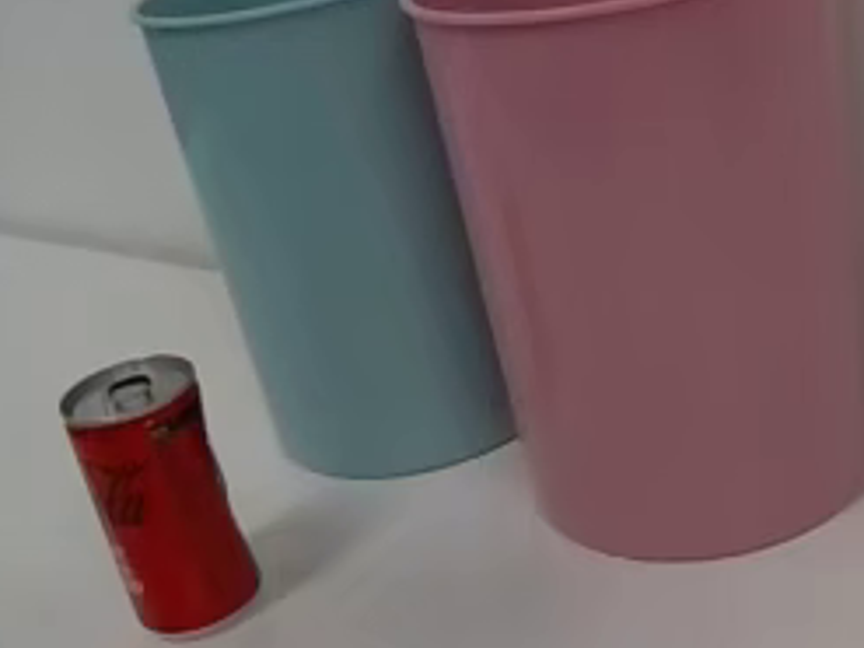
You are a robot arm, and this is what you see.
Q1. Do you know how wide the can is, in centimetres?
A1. About 4.5 cm

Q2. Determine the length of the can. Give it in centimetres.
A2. About 10.8 cm

